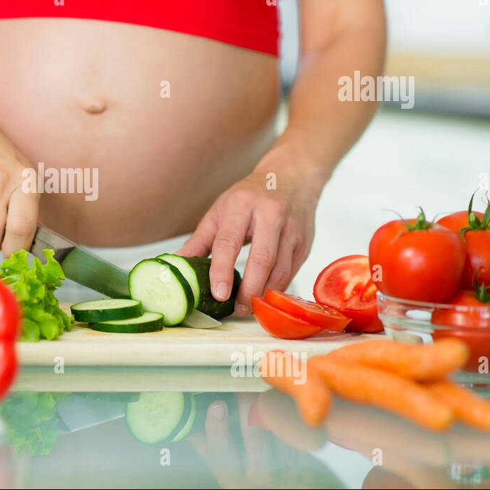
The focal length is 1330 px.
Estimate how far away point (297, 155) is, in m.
1.221
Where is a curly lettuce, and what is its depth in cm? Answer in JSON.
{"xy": [36, 294], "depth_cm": 98.5}
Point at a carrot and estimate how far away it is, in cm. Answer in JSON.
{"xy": [382, 390], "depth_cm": 80.1}
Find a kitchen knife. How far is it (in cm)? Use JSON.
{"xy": [90, 269], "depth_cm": 112.8}
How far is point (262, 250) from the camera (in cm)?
112.6
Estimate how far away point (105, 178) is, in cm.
129.4
